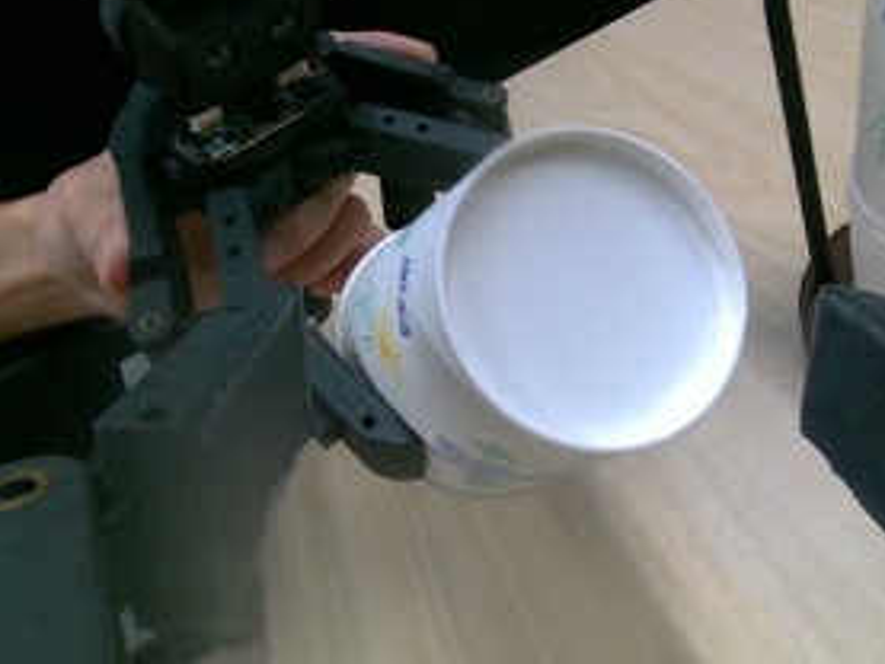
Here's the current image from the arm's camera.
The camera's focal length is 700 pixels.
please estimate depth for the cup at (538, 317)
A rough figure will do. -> ~11 cm.
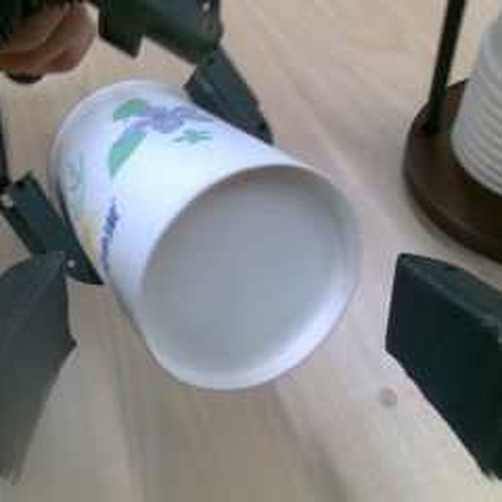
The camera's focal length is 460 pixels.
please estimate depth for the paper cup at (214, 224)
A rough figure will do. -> ~9 cm.
